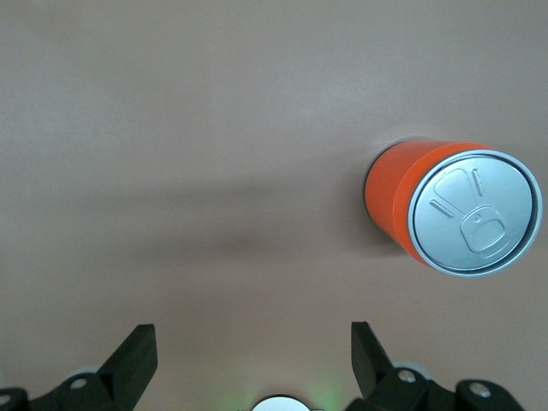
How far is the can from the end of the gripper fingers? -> Approximately 34.9 cm.
